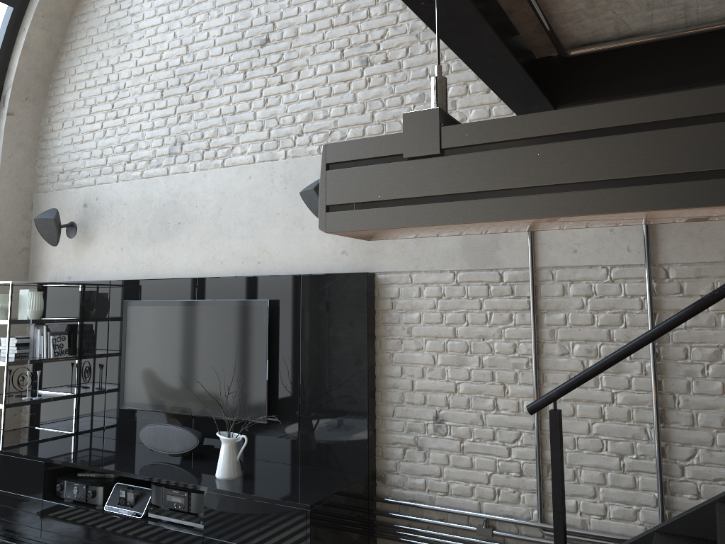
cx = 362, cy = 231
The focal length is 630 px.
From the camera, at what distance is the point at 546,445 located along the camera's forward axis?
325 cm

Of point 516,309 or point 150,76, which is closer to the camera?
point 516,309

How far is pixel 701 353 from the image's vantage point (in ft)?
9.69

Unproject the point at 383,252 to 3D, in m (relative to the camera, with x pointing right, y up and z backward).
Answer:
(0.13, -0.13, -3.81)

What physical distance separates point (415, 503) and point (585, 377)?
1.65m

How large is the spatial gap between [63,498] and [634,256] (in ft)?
12.4

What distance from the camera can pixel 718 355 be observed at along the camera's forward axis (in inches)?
115

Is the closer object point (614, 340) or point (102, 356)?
point (614, 340)

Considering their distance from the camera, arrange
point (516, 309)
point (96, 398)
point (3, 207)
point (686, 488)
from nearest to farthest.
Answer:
point (686, 488), point (516, 309), point (96, 398), point (3, 207)

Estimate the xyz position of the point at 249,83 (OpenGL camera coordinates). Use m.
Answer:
(-0.80, 1.05, -4.45)

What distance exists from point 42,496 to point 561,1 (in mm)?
4153

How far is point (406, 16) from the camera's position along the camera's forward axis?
12.8 ft

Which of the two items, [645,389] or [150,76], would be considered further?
[150,76]

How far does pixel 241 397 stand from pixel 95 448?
1.19m

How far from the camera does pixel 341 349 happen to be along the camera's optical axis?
378cm

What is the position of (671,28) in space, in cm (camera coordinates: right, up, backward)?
(107, 70, -217)

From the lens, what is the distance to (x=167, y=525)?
3.54 m

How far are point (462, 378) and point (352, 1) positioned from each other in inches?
97.8

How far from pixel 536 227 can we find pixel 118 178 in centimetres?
479

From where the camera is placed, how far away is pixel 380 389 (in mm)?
3733

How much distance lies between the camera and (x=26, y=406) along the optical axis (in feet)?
17.3

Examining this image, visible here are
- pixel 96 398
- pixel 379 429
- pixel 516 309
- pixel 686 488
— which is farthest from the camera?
pixel 96 398

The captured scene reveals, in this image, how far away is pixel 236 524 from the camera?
3.28 metres
